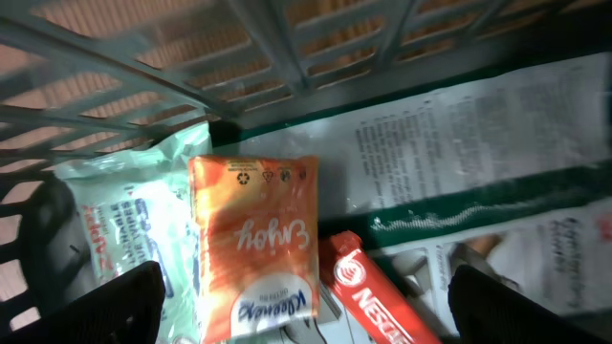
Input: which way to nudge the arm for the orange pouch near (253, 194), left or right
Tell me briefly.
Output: Left, as far as I can tell.
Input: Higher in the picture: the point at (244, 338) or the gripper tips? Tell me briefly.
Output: The gripper tips are higher in the picture.
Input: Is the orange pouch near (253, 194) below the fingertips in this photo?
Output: No.
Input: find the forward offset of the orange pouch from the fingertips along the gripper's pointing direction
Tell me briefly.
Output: The orange pouch: 3.0 cm.
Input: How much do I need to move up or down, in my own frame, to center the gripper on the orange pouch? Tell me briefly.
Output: Approximately 1.4 cm up.
